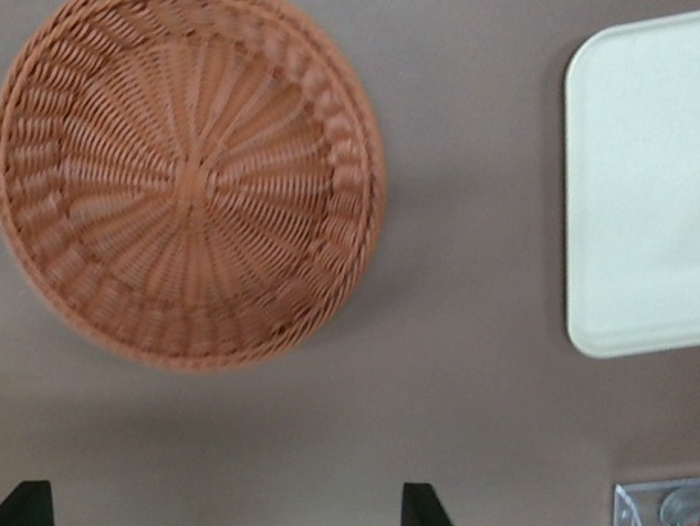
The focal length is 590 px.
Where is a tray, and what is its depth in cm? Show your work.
Location: (670, 187)
Endpoints: (662, 19), (662, 349)
Size in pixels = 349 - 19 = 330 px
Real size: about 26.6 cm
Distance = focal length * real size / size in pixels = 590 * 26.6 / 330 = 47.6 cm
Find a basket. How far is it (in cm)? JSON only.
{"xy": [188, 162], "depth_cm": 46.6}
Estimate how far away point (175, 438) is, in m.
0.574
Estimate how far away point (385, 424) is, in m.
0.558
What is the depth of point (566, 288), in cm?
50.2
